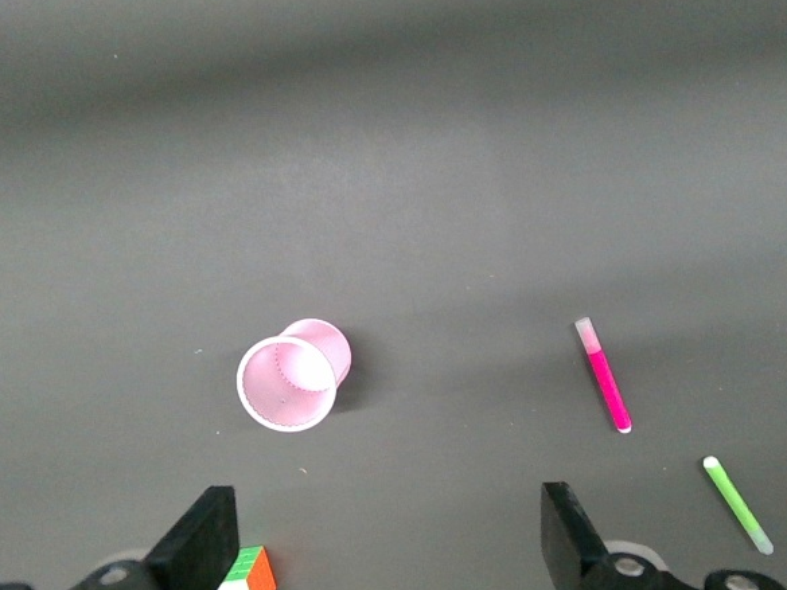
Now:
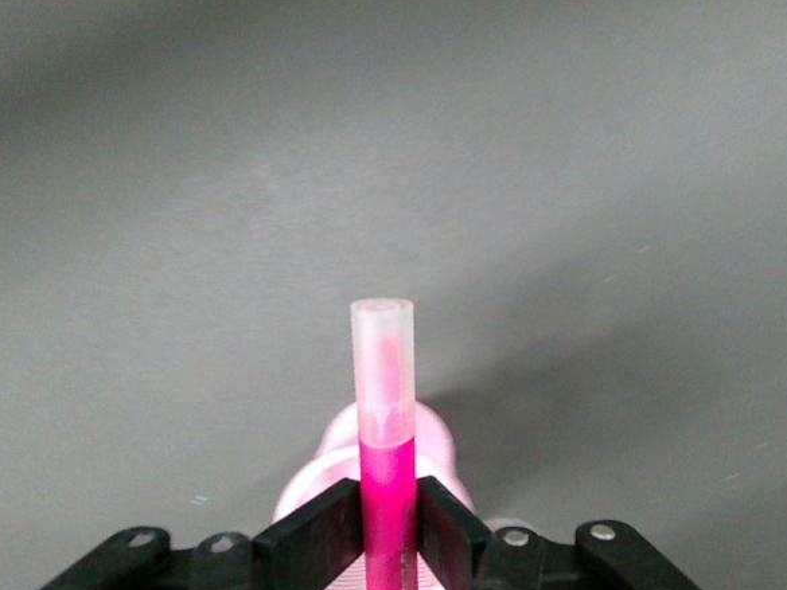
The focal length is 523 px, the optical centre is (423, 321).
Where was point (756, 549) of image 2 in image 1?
[514, 468]
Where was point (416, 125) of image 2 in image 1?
[375, 169]
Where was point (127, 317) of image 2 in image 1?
[182, 234]
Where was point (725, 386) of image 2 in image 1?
[519, 369]
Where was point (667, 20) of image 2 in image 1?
[536, 147]
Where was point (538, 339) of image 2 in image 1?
[416, 311]
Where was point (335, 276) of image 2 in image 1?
[308, 243]
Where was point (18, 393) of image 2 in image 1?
[109, 260]
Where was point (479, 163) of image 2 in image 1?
[406, 200]
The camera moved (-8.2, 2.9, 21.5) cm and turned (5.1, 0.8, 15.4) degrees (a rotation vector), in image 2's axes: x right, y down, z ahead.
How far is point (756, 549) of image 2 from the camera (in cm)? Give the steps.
Same point in image 1: (514, 468)
Lens distortion: small
With the camera's turn undone = (514, 468) rotated by (-5.1, -0.8, -15.4) degrees = (552, 489)
Parallax in x = 552 − 756 = -204 px
Pixels from centre = 552 − 423 = 129 px
Depth = (focal length × move right − pixels from centre × move ahead) / parallax = (523 × (-8.2) − 129 × 21.5) / (-204) = (-4288.6 − 2773.5) / (-204) = -7062.1 / (-204) = 34.6 cm
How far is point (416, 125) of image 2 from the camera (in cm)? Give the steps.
Same point in image 1: (375, 169)
Lens distortion: small
With the camera's turn undone = (375, 169) rotated by (-5.1, -0.8, -15.4) degrees = (337, 236)
Parallax in y = 236 − 125 = 111 px
Pixels from centre = 236 − 321 = -85 px
Depth = (focal length × move down − pixels from centre × move ahead) / parallax = (523 × 2.9 − (-85) × 21.5) / 111 = (1516.7 − (-1827.5)) / 111 = 3344.2 / 111 = 30.1 cm
